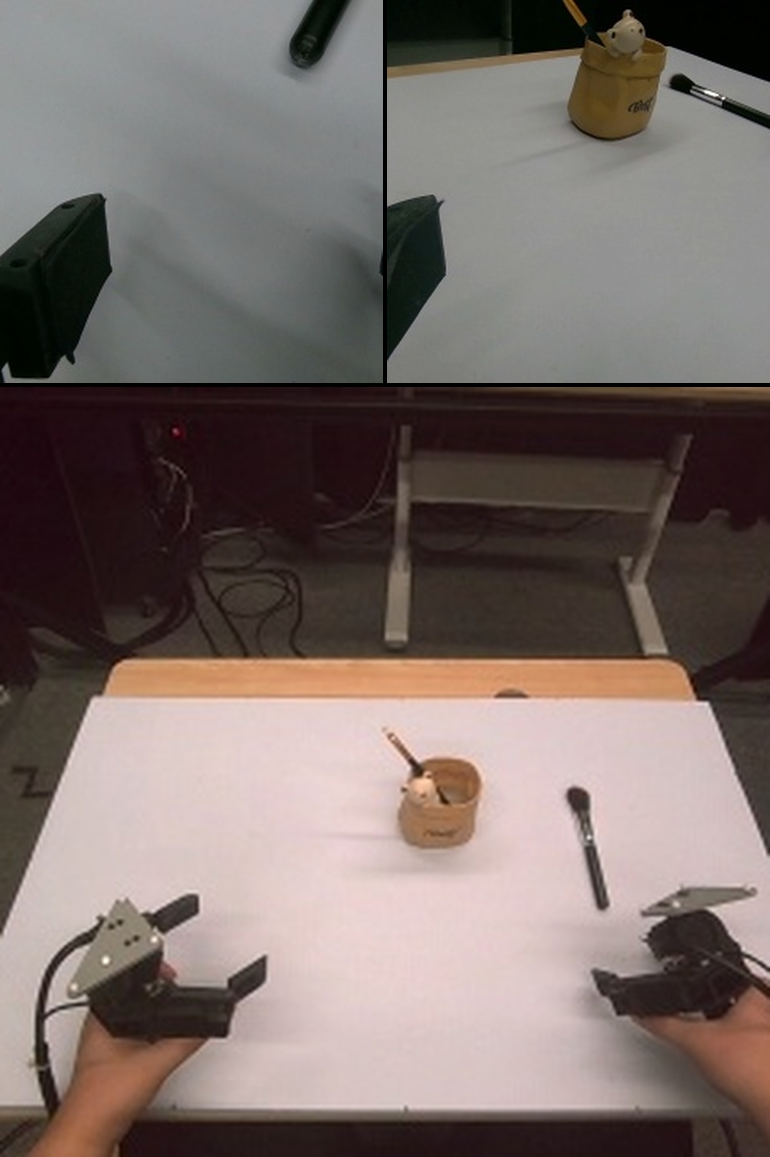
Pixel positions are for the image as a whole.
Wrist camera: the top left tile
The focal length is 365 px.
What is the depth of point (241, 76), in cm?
12.4
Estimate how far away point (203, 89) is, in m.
0.123
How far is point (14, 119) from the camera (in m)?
0.121
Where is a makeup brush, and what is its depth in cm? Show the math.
Location: (315, 30)
Edge pixels: (300, 22), (331, 37)
Span in pixels = √((331 - 300)² + (37 - 22)²) = 34 px
Real span ≈ 1.1 cm
Depth = focal length × real span / span in pixels = 365 × 1.1 / 34 = 11.8 cm
